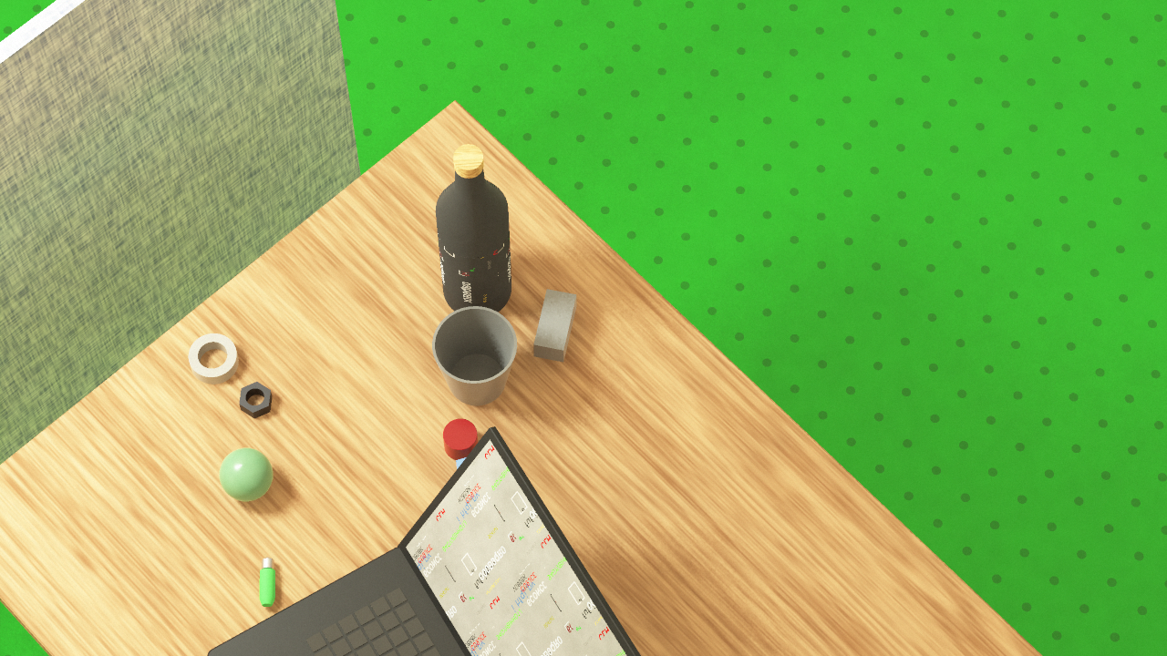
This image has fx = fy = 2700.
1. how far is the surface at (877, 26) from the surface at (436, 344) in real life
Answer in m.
1.30 metres
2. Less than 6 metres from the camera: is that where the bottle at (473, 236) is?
yep
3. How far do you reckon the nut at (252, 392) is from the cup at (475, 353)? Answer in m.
0.25 metres
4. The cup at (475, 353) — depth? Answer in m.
2.94 metres
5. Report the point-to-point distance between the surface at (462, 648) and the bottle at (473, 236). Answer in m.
0.43 metres
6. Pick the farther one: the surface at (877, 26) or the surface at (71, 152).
the surface at (877, 26)
